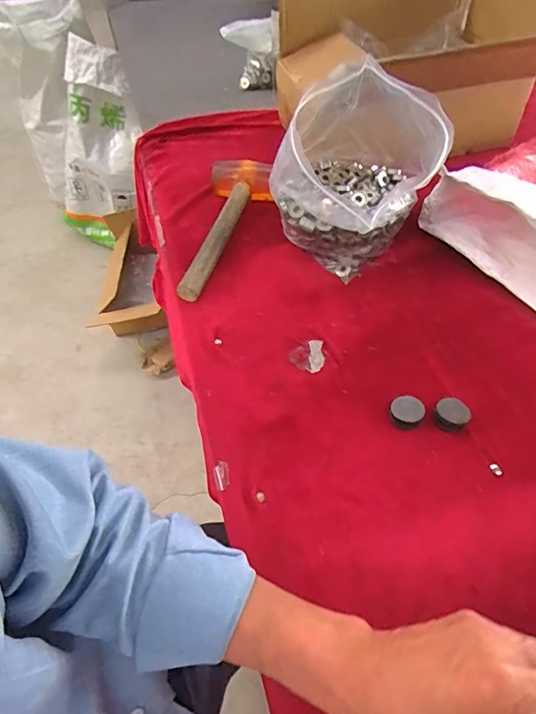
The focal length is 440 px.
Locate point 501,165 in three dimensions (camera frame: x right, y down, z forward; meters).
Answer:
(0.328, -0.268, 0.622)

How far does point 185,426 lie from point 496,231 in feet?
3.045

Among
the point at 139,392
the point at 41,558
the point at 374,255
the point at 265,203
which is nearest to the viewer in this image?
the point at 41,558

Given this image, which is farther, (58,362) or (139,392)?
(58,362)

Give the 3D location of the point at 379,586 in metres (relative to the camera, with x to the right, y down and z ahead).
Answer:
(0.092, 0.190, 0.367)

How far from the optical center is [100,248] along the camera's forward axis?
1.889 m

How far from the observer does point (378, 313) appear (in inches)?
21.98

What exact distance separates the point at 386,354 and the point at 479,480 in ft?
0.551

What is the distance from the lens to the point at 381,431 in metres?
0.456

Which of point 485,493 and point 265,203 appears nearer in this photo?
point 485,493

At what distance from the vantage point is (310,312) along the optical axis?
554mm

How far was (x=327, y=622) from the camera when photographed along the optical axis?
11.48 inches

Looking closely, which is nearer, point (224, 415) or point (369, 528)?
point (369, 528)

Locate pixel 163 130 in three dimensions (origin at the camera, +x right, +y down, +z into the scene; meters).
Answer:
(-0.200, -0.434, 0.848)

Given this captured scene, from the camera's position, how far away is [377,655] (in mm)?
270

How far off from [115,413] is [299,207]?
0.960 m

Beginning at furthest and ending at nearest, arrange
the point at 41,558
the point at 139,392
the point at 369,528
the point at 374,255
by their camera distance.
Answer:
the point at 139,392, the point at 374,255, the point at 369,528, the point at 41,558

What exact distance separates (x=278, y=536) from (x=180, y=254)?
0.478 meters

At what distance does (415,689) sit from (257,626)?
0.321 feet

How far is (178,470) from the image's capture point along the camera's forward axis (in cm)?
123.3

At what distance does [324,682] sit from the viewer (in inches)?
10.45

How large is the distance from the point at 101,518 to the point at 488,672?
25.2 centimetres

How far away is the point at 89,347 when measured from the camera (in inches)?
58.95
